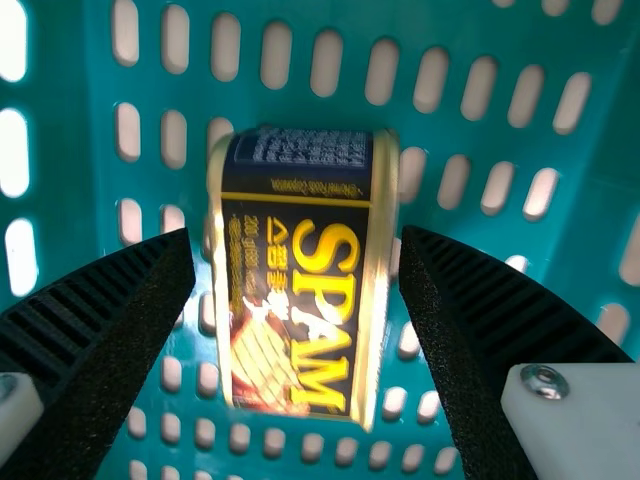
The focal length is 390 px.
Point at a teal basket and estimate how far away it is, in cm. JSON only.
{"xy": [507, 97], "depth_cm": 14.3}
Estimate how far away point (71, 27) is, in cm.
13.6
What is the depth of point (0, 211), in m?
0.12
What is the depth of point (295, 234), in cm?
10.6
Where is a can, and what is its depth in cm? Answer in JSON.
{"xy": [303, 200], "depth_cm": 10.3}
